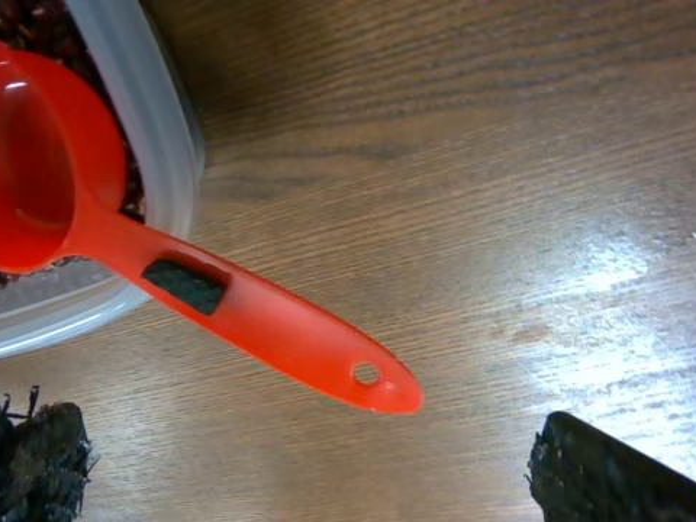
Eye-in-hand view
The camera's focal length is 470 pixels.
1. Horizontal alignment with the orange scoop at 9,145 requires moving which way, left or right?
Left.
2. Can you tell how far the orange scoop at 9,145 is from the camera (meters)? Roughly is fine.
0.14 m.
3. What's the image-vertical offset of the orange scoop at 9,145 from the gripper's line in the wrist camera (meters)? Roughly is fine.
0.04 m up.
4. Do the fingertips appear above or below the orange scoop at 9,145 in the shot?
Below.
